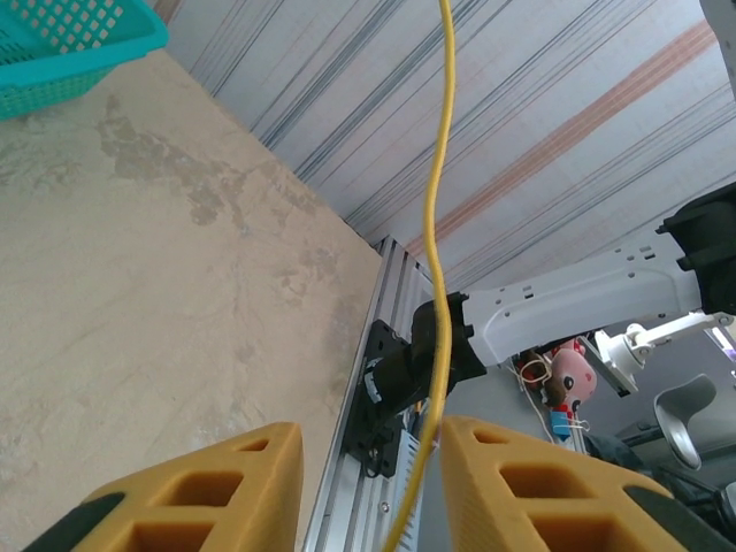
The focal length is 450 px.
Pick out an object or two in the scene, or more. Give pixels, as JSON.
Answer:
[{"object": "yellow cable", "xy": [431, 207]}]

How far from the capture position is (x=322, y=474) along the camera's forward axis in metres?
0.418

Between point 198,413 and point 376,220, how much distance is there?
477 mm

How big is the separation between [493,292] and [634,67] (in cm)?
38.6

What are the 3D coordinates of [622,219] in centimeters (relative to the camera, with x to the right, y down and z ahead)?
(40.7, -8.5, 69.7)

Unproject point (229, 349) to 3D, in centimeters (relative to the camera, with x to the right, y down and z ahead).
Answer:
(-12.5, 7.1, 42.0)

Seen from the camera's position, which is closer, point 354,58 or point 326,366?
point 326,366

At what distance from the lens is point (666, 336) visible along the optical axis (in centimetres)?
120.6

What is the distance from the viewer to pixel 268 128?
0.706 metres

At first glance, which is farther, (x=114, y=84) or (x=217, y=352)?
(x=114, y=84)

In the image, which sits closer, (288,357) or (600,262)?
(600,262)

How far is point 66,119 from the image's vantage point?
1.390 feet

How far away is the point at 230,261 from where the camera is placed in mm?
480

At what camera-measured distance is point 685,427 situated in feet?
7.543

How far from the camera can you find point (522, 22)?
0.573 metres

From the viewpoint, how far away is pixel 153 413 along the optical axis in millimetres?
338

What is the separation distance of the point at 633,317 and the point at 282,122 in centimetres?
54.8

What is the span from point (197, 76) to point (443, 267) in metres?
0.504
